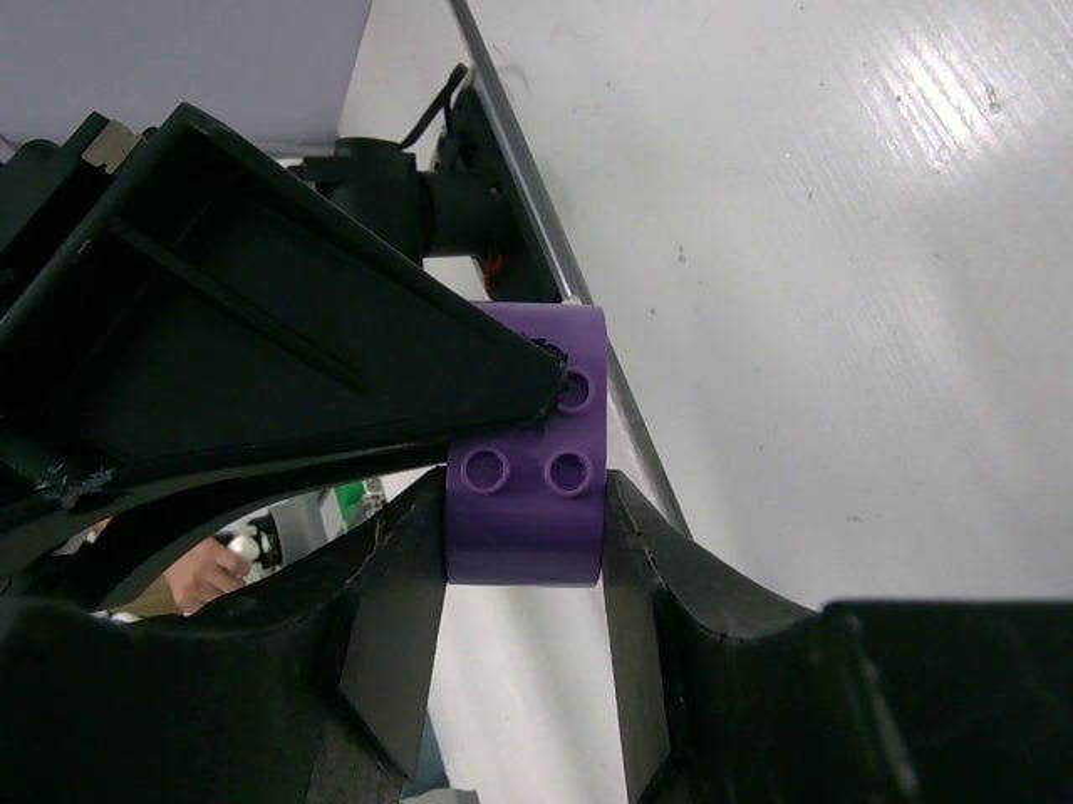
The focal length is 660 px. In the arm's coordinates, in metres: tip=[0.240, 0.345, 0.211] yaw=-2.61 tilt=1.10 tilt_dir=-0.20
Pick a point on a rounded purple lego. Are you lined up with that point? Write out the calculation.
Rounded purple lego: pixel (523, 486)
Going straight down, the gripper lands at: (956, 380)
Gap right in the picture ≈ 0.015 m (as if seen from straight overhead; perspective puts the point's pixel left of the landing spot)
Gap up in the picture ≈ 0.005 m (as if seen from straight overhead; perspective puts the point's pixel below the landing spot)
Picture right, in the arm's axes = (cos(yaw), sin(yaw)) = (cos(-2.61), sin(-2.61)) = (-0.862, -0.507)
Picture up, in the arm's axes = (-sin(yaw), cos(yaw)) = (0.507, -0.862)
Move = gap right · picture right + gap up · picture up = 0.015 · (-0.862, -0.507) + 0.005 · (0.507, -0.862) = (-0.010, -0.012) m
Target = tip + move = (0.240, 0.345) + (-0.010, -0.012) = (0.230, 0.333) m
Length of the move = √((-0.010)² + (-0.012)²) = 0.016 m
Lined up (within 0.02 m)? 0.016 < 0.02, so yes
